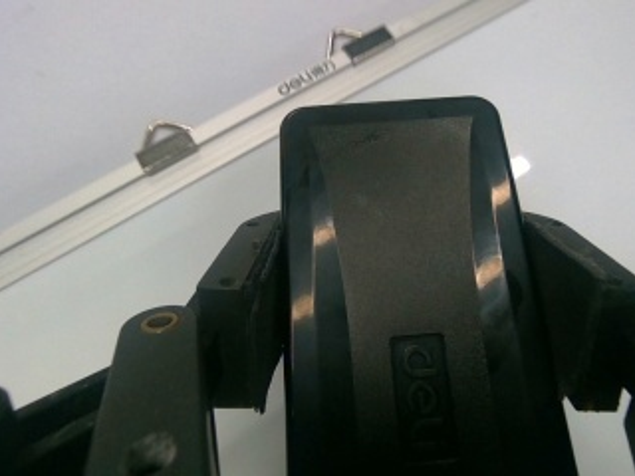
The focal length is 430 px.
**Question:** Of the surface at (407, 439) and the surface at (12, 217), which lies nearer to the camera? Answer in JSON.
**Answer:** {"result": "surface at (407, 439)"}

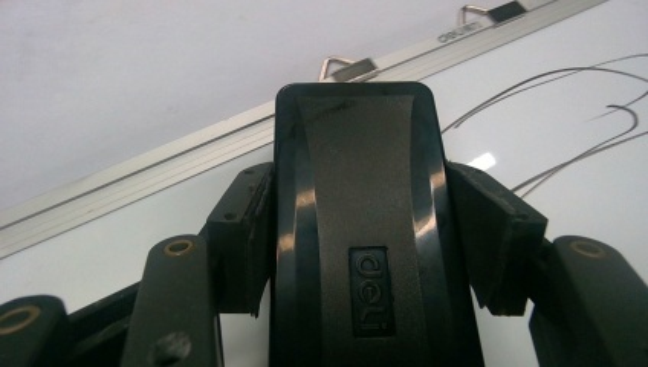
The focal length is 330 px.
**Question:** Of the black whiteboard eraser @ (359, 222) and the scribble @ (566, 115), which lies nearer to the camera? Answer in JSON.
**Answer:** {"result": "black whiteboard eraser"}

